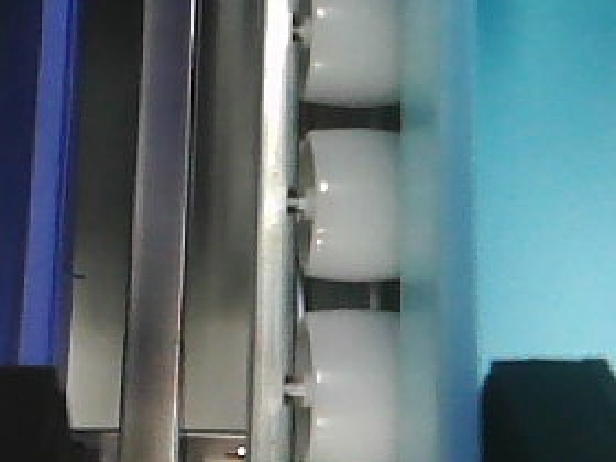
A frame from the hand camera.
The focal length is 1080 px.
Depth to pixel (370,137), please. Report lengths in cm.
Roughly 20.7 centimeters.
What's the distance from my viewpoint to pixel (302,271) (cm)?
Roughly 21.1 centimeters.
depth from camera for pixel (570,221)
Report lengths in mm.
Roughly 221 millimeters.
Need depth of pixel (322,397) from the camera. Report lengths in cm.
Roughly 19.8 centimeters.
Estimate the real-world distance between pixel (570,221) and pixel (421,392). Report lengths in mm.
Roughly 101 millimeters.
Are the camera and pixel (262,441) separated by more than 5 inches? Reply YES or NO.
YES.
